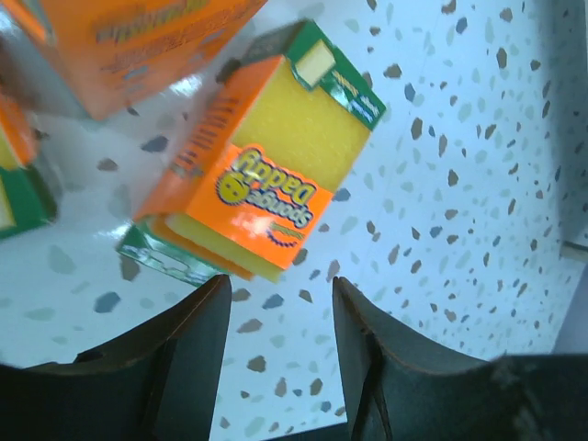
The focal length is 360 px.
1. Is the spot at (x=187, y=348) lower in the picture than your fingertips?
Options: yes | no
yes
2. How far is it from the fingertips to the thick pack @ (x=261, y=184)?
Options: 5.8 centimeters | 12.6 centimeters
5.8 centimeters
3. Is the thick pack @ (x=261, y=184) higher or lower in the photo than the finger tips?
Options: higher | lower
higher
